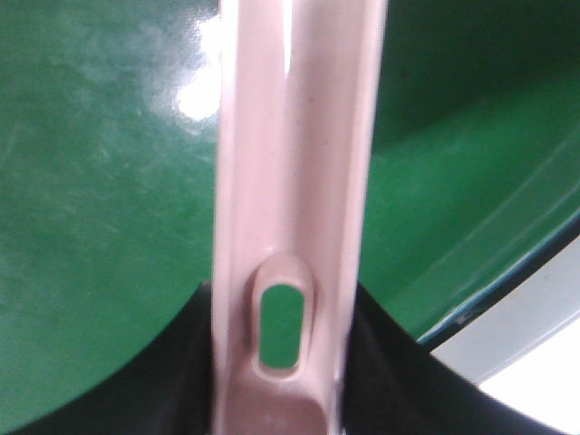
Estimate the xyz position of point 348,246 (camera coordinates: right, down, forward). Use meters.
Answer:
(0.016, 0.011, 0.102)

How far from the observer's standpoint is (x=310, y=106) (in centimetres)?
11.1

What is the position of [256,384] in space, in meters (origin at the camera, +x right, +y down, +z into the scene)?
(-0.004, 0.042, 0.100)

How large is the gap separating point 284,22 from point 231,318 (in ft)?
0.23

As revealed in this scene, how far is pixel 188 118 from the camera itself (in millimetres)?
188

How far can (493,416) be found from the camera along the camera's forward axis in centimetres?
6.2

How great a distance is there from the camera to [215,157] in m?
0.20

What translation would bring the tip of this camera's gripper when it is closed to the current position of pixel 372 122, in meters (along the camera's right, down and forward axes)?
(0.038, -0.060, 0.058)

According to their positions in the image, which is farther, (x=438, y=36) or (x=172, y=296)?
(x=172, y=296)

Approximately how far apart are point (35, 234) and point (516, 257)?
239 millimetres

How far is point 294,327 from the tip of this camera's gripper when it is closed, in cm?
11.9

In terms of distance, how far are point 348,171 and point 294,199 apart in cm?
1.6

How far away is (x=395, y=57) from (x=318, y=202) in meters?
0.08

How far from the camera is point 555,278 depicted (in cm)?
18.1

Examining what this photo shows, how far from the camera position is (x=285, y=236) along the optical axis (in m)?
0.11

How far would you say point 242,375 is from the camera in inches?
2.90

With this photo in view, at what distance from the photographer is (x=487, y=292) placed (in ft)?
0.69

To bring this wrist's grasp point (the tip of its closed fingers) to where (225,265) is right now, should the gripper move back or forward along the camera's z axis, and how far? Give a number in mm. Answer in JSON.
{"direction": "back", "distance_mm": 19}

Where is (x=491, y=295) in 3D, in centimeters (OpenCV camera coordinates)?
(10.0, 4.6, 21.0)

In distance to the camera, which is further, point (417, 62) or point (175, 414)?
point (417, 62)

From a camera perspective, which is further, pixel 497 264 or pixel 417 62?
pixel 497 264

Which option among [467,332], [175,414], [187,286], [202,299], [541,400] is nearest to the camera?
[175,414]

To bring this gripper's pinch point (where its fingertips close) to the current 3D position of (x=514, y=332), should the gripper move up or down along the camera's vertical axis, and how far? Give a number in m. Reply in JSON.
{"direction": "down", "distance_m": 0.027}

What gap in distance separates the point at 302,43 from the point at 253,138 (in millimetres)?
26

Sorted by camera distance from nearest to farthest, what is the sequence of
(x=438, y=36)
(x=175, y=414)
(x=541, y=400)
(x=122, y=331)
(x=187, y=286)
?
(x=175, y=414) < (x=438, y=36) < (x=541, y=400) < (x=187, y=286) < (x=122, y=331)

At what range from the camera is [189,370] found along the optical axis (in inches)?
2.97
